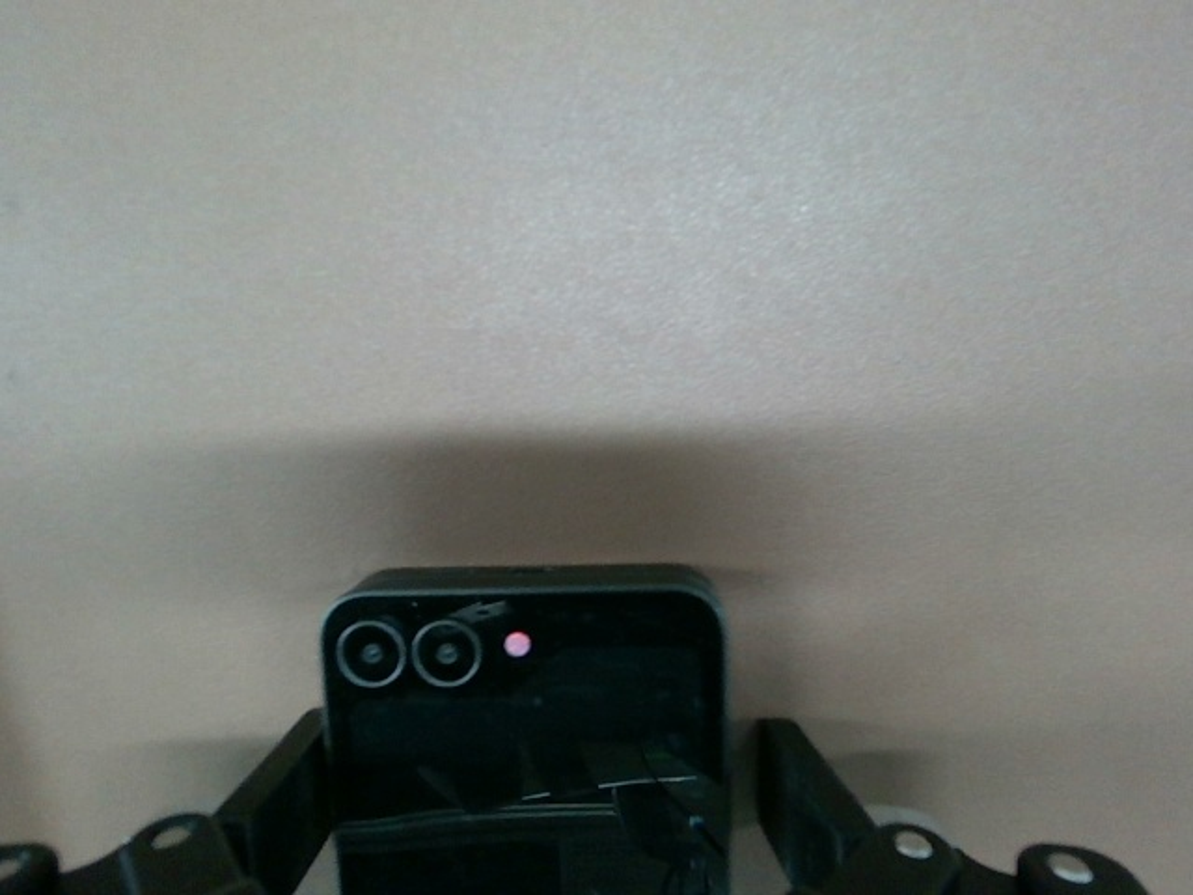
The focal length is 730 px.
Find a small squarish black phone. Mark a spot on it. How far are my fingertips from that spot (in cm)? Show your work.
Where the fingertips would meet: at (557, 728), depth ≈ 16.4 cm
Small squarish black phone: at (524, 726), depth ≈ 12.6 cm
Ahead = object depth - fingertip depth = 12.6 - 16.4 = -3.8 cm
Right of the fingertips ≈ -0.3 cm
Down from the fingertips ≈ -1.5 cm
Straight-line distance = sqrt(ahead^2 + right^2 + down^2) = sqrt((-3.8)^2 + (-0.3)^2 + (-1.5)^2) = 4.1 cm
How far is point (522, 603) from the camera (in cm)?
12.4
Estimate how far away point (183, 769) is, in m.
0.145
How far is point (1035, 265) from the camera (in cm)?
12.7
